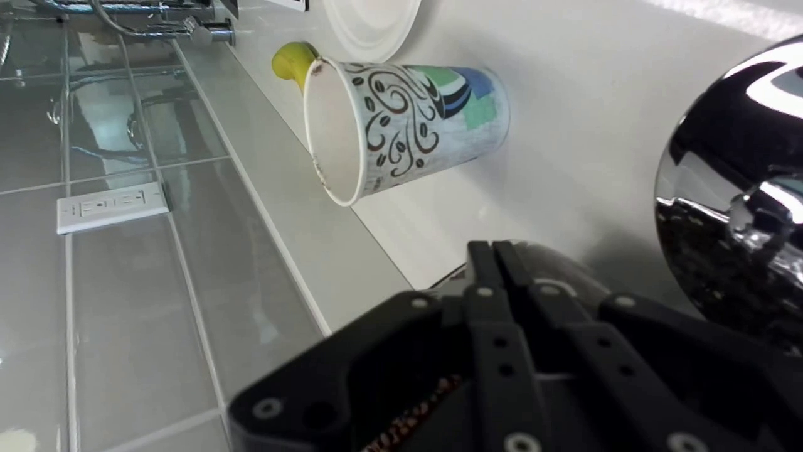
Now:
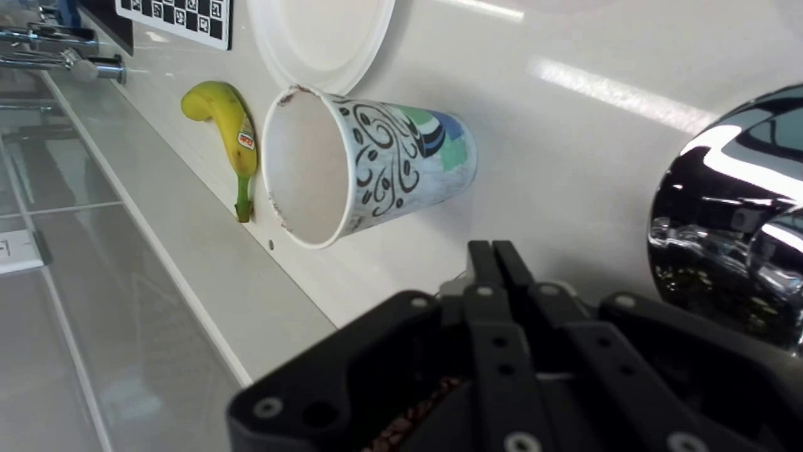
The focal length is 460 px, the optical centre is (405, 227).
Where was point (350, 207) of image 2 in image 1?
[363, 170]
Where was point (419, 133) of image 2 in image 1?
[439, 95]
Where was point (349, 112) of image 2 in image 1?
[363, 81]
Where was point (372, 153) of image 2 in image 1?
[385, 119]
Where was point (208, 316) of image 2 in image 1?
[291, 257]
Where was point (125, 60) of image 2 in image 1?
[233, 23]
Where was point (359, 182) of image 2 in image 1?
[370, 147]
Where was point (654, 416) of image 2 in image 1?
on the gripper
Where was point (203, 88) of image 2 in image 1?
[286, 50]
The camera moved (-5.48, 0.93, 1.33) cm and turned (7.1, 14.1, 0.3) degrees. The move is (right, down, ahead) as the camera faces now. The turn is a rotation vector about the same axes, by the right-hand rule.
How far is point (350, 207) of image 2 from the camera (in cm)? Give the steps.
In image 1: (363, 170)
Lens distortion: small
Without the rotation = (363, 170) rotated by (-7.1, -14.1, -0.3) degrees = (244, 227)
Parallax in x = 244 − 350 = -106 px
Pixels from centre = 244 − 405 = -161 px
Depth = (focal length × move right − pixels from centre × move ahead) / parallax = (460 × (-5.48) − (-161) × 1.33) / (-106) = (-2520.8 − (-214.13)) / (-106) = -2306.67 / (-106) = 21.8 cm
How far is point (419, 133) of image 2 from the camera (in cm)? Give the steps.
In image 1: (439, 95)
Lens distortion: small
Without the rotation = (439, 95) rotated by (-7.1, -14.1, -0.3) degrees = (325, 154)
Parallax in x = 325 − 419 = -94 px
Pixels from centre = 325 − 405 = -80 px
Depth = (focal length × move right − pixels from centre × move ahead) / parallax = (460 × (-5.48) − (-80) × 1.33) / (-94) = (-2520.8 − (-106.4)) / (-94) = -2414.4 / (-94) = 25.7 cm
